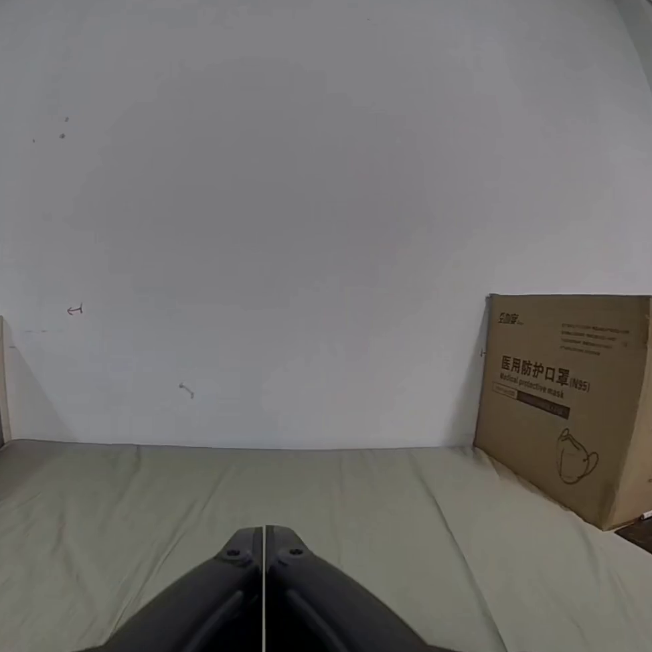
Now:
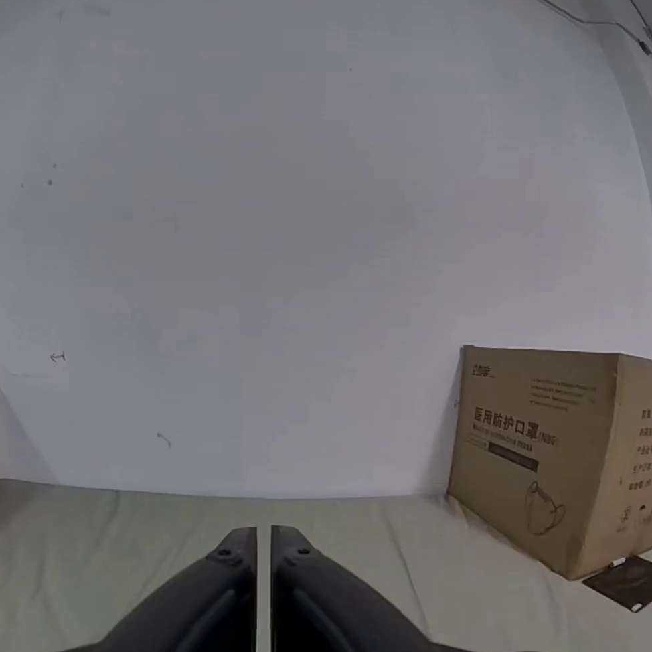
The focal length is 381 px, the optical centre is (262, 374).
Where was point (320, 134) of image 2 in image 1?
[338, 80]
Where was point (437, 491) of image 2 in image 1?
[463, 442]
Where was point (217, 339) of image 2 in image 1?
[239, 286]
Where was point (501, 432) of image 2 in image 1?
[530, 380]
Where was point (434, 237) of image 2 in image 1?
[456, 184]
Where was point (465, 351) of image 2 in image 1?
[491, 299]
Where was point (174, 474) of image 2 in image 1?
[197, 427]
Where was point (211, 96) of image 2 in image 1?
[225, 45]
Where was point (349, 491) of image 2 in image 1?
[376, 442]
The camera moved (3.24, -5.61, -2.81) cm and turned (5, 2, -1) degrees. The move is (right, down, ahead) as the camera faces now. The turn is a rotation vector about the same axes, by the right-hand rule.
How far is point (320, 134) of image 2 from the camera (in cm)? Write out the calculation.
In image 1: (338, 80)
Lens distortion: too large to triangulate
Depth ≈ 105.1 cm
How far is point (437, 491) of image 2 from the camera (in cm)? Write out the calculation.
In image 1: (463, 442)
Lens distortion: too large to triangulate
Depth ≈ 118.4 cm
